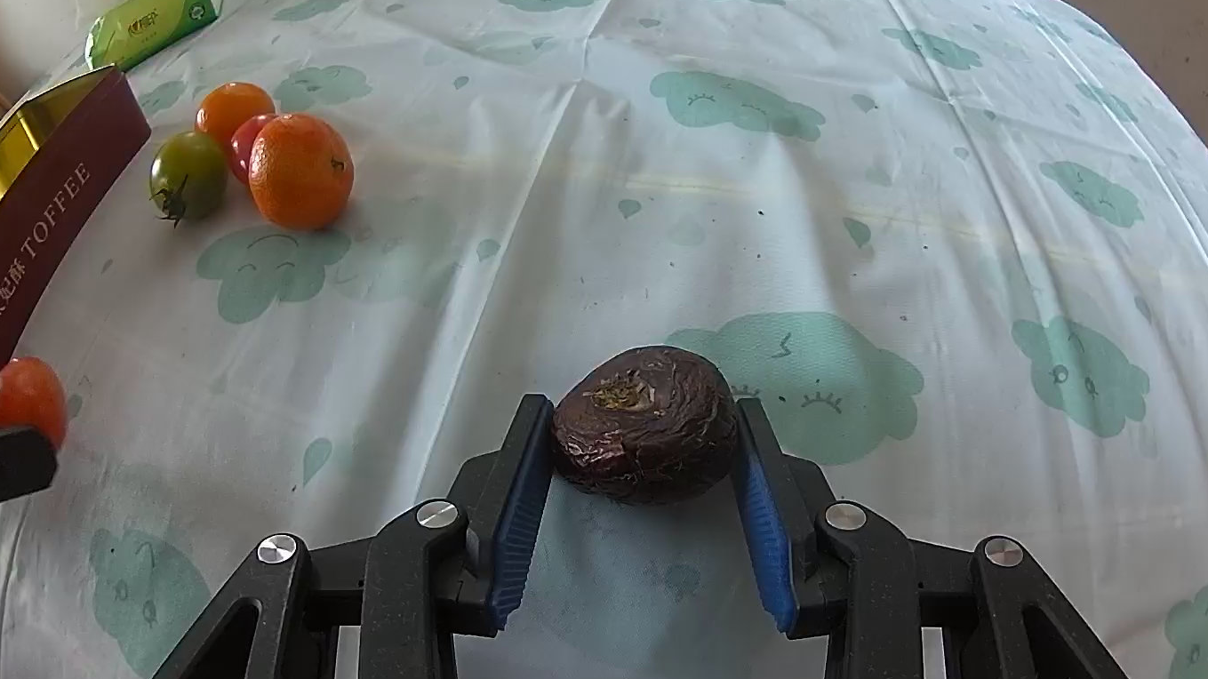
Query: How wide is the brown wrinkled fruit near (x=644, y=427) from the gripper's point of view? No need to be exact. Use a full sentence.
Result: The brown wrinkled fruit near (x=644, y=427) is roughly 36 millimetres across.
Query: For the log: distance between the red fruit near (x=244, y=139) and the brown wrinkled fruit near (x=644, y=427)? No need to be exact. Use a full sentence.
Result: The red fruit near (x=244, y=139) and the brown wrinkled fruit near (x=644, y=427) are 184 millimetres apart.
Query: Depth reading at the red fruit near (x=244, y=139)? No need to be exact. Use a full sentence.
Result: From the viewpoint of this photo, the red fruit near (x=244, y=139) is 166 millimetres away.
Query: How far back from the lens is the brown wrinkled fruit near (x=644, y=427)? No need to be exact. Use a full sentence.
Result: The brown wrinkled fruit near (x=644, y=427) is at a depth of 100 millimetres.
